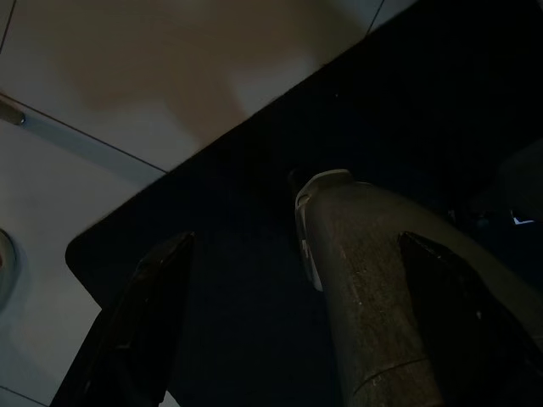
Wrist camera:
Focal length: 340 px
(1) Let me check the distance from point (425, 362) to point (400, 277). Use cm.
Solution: 2.9 centimeters.
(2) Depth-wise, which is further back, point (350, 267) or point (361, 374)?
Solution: Point (350, 267).
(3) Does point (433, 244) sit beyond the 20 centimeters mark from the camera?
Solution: No.
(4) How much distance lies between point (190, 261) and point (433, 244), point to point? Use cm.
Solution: 7.3 centimeters.
